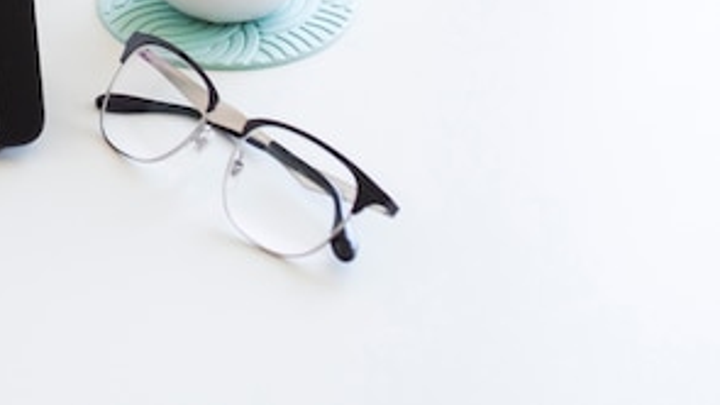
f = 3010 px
- sensor-to-eyeglass lens seen at x=286, y=191 distance: 1.105 m.
- range the eyeglass lens seen at x=286, y=191 to the eyeglasses seen at x=262, y=154: 0.023 m.
- d(the mint green crochet coaster seen at x=233, y=40, the spot at pixel x=626, y=223): 0.176 m.
- range to the eyeglasses seen at x=262, y=154: 1.123 m.
